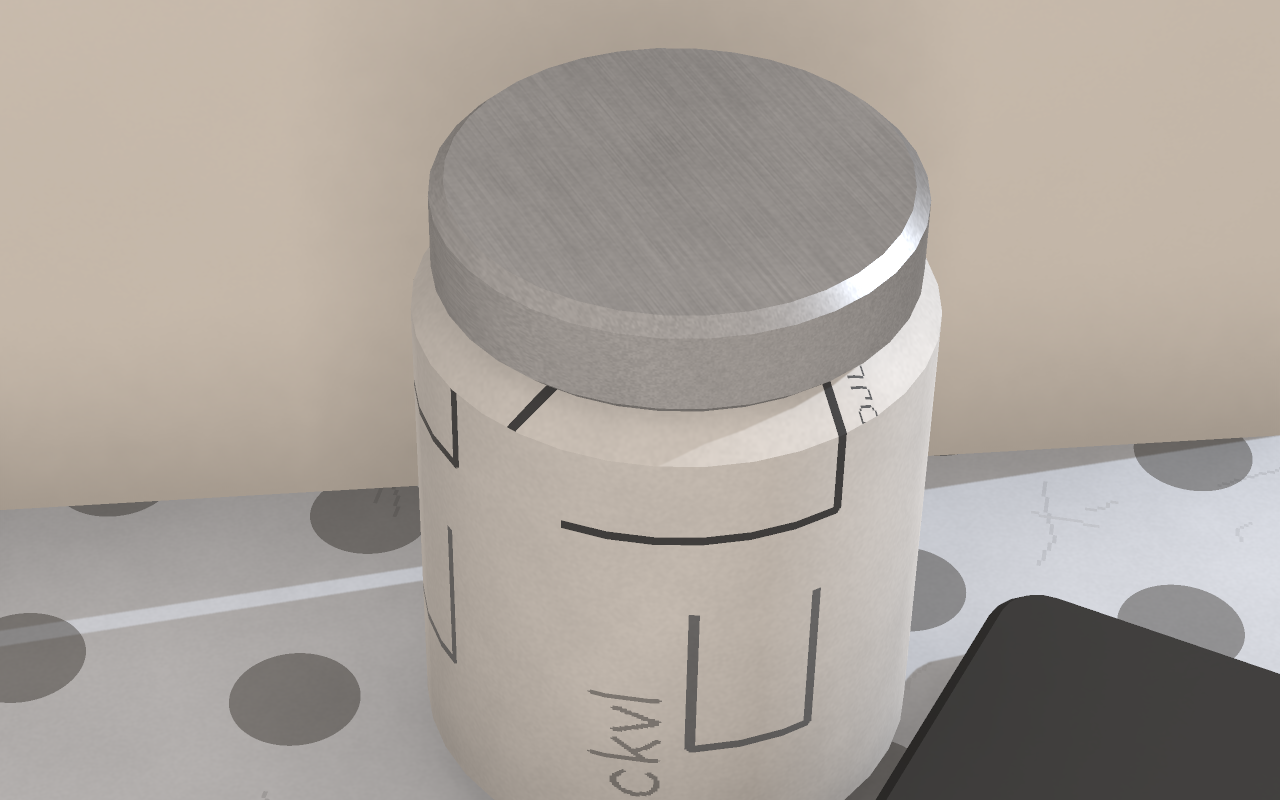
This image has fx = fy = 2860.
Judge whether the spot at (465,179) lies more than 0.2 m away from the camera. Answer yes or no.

yes

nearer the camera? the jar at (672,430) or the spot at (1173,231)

jar at (672,430)

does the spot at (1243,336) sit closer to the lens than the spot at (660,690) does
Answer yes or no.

no

